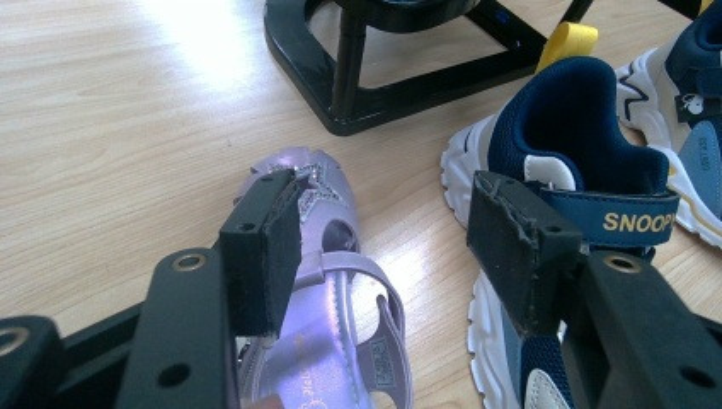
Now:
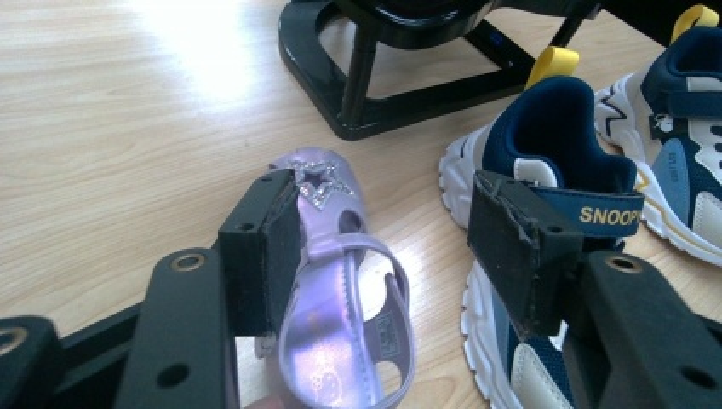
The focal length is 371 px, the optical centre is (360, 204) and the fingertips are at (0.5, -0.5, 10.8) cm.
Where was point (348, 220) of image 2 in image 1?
[338, 229]
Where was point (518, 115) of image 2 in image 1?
[528, 103]
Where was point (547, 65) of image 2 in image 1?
[561, 44]
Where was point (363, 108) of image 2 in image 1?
[355, 99]
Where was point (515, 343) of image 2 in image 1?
[528, 367]
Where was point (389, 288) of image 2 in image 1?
[382, 313]
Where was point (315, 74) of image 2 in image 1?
[305, 63]
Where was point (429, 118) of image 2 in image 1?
[430, 107]
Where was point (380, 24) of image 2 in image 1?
[369, 6]
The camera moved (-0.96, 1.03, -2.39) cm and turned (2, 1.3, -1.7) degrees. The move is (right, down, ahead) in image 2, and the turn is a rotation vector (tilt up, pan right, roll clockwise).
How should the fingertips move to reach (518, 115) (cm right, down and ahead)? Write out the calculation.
In image 1: (528, 103)
Lens distortion: small
With the camera's turn undone = (528, 103) rotated by (-2, -1.3, 1.7) degrees = (519, 123)
Parallax in y = 123 - 115 = 8 px, too small to triangulate
Estimated depth ≈ 22.1 cm
Right of the camera = (x - centre x) × depth / focal length = (518 - 360) × 22.1 / 371 = 9.4 cm
Down from the camera = (y - centre y) × depth / focal length = (115 - 204) × 22.1 / 371 = -5.3 cm
From the fingertips = (right, down, depth) - fingertips = (9.4, -5.3, 22.1) - (0.5, -0.5, 10.8) = (8.9, -4.8, 11.3) cm
Between the fingers? no
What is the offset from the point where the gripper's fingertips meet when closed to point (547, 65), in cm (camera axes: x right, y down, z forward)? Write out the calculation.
In image 1: (561, 44)
Lens distortion: small
With the camera's turn undone = (561, 44) rotated by (-2, -1.3, 1.7) degrees = (552, 67)
Parallax in x = 552 - 547 = 5 px, too small to triangulate
Estimated depth ≈ 22.0 cm
Right of the camera = (x - centre x) × depth / focal length = (547 - 360) × 22.0 / 371 = 11.1 cm
Down from the camera = (y - centre y) × depth / focal length = (65 - 204) × 22.0 / 371 = -8.2 cm
From the fingertips = (right, down, depth) - fingertips = (11.1, -8.2, 22.0) - (0.5, -0.5, 10.8) = (10.6, -7.7, 11.2) cm
Between the fingers? no
